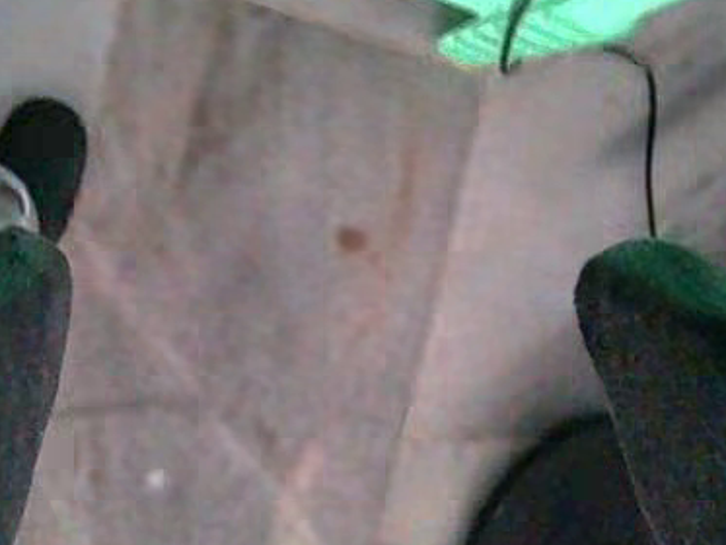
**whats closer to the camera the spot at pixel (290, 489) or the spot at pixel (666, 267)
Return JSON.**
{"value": "spot at pixel (666, 267)"}

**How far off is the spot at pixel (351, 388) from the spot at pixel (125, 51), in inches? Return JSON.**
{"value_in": 13.3}

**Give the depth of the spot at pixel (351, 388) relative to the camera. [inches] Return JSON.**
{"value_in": 27.4}

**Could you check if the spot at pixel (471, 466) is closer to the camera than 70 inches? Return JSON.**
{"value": true}

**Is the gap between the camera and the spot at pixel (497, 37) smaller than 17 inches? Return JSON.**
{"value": false}

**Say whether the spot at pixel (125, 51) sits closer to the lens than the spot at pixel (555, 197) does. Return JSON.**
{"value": true}

